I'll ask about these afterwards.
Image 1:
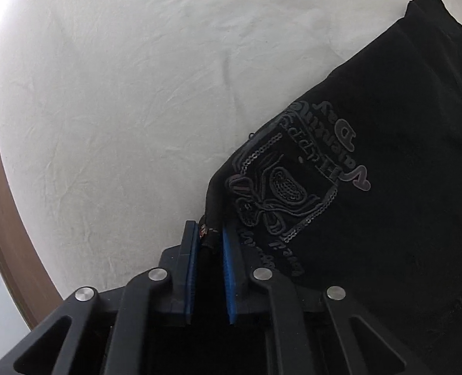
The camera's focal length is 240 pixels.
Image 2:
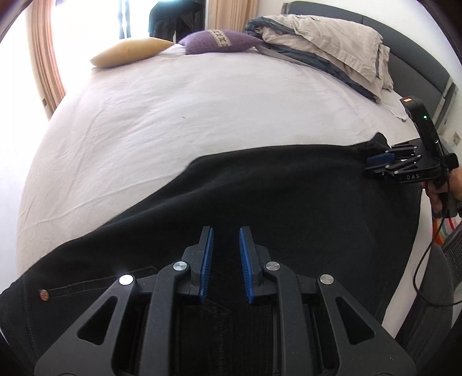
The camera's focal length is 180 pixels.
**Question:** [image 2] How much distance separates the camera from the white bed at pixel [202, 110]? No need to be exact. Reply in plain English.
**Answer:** Looks like 287 millimetres.

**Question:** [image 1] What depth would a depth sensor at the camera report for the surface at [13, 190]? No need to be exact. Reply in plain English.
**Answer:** The camera is 126 millimetres from the surface at [13, 190].

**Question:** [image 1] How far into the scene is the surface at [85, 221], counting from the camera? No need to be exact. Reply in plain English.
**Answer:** I'd say 127 millimetres.

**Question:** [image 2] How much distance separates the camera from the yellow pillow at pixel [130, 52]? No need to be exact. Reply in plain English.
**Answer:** Somewhere near 541 millimetres.

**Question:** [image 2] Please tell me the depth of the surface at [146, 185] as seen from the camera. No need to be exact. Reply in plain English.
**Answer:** It's 176 millimetres away.

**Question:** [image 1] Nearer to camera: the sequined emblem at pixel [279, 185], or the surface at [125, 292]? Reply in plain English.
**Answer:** The surface at [125, 292] is in front.

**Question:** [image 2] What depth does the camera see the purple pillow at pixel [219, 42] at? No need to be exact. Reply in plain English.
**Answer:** The purple pillow at pixel [219, 42] sits about 683 millimetres away.

